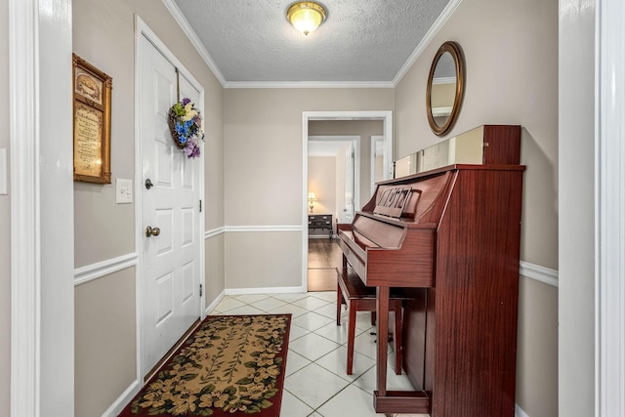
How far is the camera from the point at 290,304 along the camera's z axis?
2877mm

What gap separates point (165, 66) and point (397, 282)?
2021mm

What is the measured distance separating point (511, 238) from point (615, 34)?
807 millimetres

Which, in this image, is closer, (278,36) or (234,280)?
(278,36)

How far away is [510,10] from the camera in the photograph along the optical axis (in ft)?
4.43

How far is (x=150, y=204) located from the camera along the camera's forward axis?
167 cm

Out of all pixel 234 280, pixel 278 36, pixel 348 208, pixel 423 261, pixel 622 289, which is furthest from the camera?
pixel 348 208

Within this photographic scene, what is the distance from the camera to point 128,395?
4.75 ft

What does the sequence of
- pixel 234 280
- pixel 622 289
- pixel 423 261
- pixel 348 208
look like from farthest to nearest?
1. pixel 348 208
2. pixel 234 280
3. pixel 423 261
4. pixel 622 289

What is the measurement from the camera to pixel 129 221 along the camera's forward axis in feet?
4.81

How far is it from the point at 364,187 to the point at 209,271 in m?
2.72

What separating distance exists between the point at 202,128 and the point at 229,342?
1847mm

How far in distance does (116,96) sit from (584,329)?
82.1 inches

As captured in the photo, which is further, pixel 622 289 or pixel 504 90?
pixel 504 90

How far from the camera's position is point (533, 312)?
3.90 ft

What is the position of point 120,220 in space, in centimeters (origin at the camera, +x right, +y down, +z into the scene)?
(-98, 6, 140)

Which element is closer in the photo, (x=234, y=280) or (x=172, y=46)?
(x=172, y=46)

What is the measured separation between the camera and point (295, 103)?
124 inches

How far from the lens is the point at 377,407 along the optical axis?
135 centimetres

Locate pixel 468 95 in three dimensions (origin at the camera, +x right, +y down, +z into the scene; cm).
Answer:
(98, -71, 170)

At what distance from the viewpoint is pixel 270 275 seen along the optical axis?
10.5ft

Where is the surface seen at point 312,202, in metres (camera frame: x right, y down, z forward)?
(-0.02, -0.18, 8.51)

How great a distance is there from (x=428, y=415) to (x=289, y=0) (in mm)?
2622
